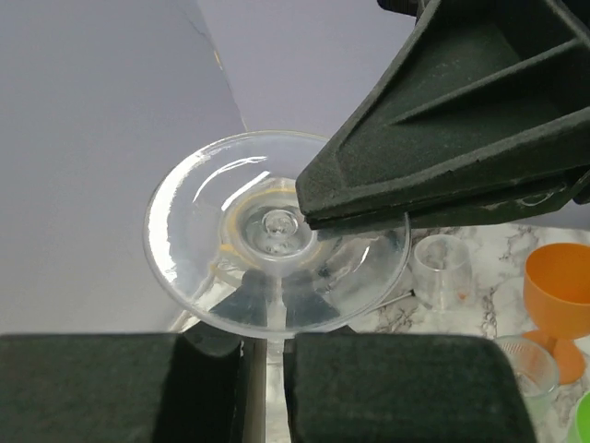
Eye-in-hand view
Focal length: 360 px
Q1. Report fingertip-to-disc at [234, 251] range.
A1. 57 millimeters

